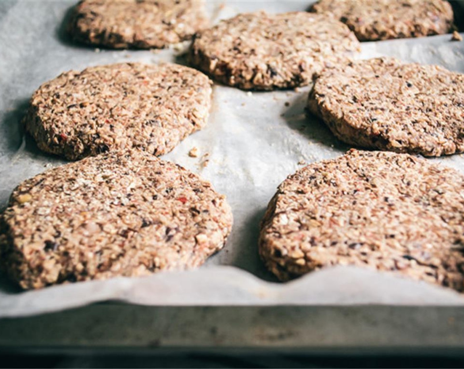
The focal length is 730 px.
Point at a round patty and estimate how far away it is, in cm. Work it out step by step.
Pixel: (119, 108)
Opposite edges: (25, 121), (210, 97)
Span in the image = sqrt((210 - 25)**2 + (121 - 97)**2) = 187 px
Physical span ~ 9.7 cm
Depth = focal length * physical span / span in the image = 730 * 9.7 / 187 = 37.9 cm
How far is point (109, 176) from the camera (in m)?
0.336
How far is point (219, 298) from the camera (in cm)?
26.7
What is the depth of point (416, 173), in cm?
33.6
